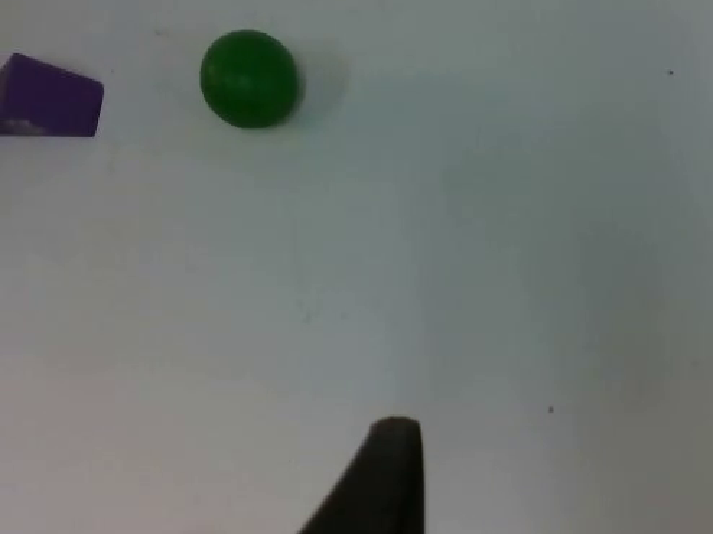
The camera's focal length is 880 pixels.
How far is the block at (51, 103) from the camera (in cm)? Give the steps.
Actual size: about 3.3 cm
Edges: (51, 65), (51, 136)
Size in pixels = 136 - 65 = 71 px
Distance from the camera = focal length * actual size / size in pixels = 880 * 3.3 / 71 = 40.9 cm
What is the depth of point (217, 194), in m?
0.412
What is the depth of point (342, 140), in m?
0.416
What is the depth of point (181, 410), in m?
0.379
